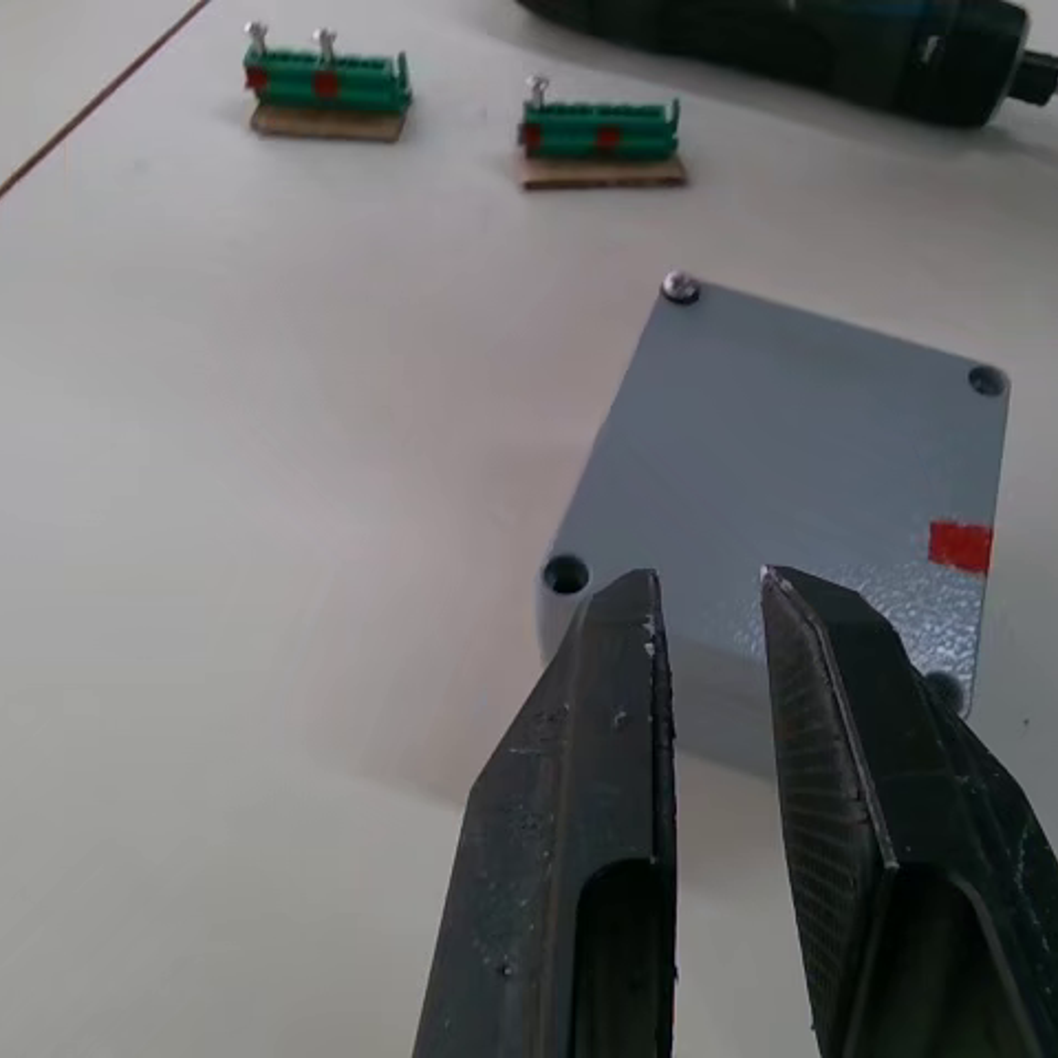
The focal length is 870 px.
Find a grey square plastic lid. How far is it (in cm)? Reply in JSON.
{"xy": [772, 435], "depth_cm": 15.8}
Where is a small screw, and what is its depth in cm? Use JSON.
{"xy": [679, 287], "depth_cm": 17.1}
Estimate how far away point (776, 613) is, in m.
0.094
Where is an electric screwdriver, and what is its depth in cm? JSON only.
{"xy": [929, 60], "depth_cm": 26.8}
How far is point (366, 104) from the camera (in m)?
0.262
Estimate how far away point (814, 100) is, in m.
0.299
